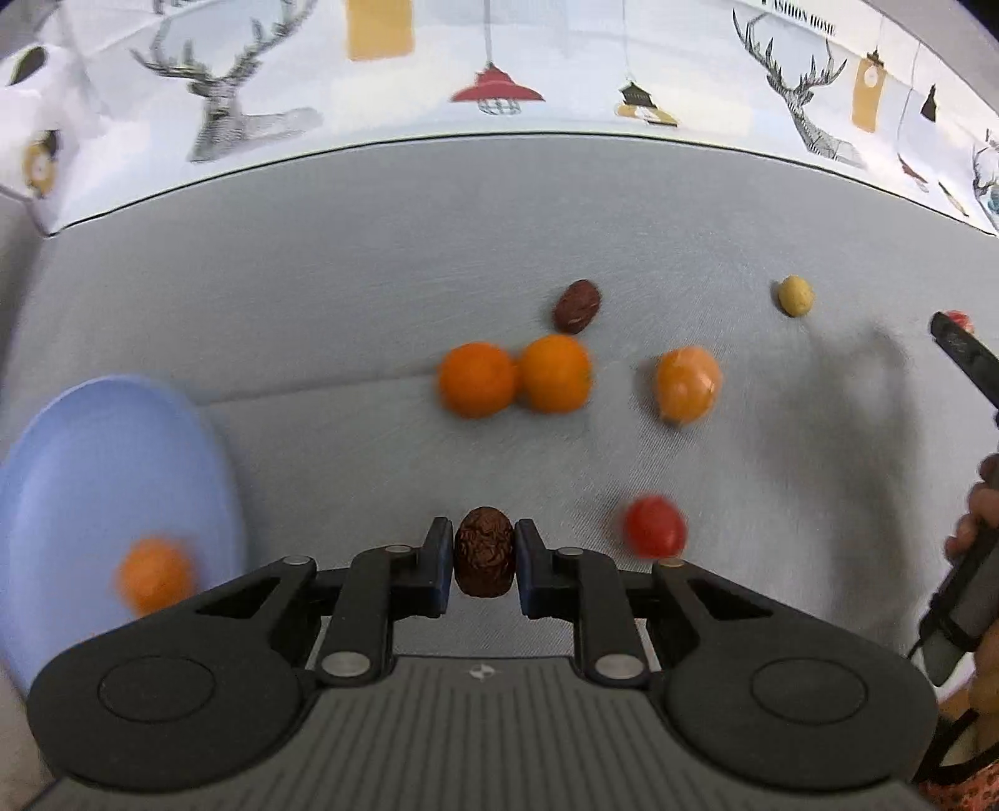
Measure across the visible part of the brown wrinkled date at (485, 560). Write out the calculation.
Real size ≈ 2.8 cm
Edges: (485, 506), (485, 598)
Apparent size = 598 - 506 = 92 px
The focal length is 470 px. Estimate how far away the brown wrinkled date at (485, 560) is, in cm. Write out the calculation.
Distance from the camera = focal length · real size / apparent size = 470 · 2.8 / 92 = 14.3 cm
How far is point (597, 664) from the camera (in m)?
0.059
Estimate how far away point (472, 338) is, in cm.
23.9
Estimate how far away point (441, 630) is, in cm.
18.2
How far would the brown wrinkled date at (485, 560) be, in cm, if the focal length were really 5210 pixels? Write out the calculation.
Distance from the camera = focal length · real size / apparent size = 5210 · 2.8 / 92 = 158.6 cm
